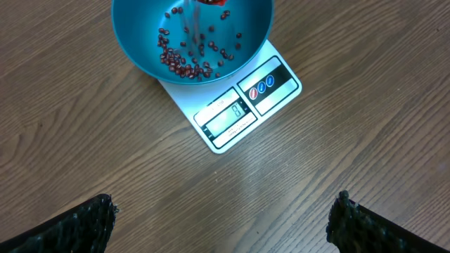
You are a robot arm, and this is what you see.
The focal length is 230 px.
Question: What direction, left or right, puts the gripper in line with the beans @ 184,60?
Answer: left

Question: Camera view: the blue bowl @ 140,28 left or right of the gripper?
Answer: left

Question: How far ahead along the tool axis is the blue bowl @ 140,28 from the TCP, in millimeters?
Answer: 229 millimeters

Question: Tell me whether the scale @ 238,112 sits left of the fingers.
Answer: no

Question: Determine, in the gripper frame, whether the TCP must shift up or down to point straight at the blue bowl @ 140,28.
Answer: up

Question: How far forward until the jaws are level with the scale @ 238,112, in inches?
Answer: 8.3 inches

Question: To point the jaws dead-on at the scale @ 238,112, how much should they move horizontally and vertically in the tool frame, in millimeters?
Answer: right: 17 millimeters, down: 44 millimeters

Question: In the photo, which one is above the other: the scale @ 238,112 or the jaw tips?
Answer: the scale @ 238,112

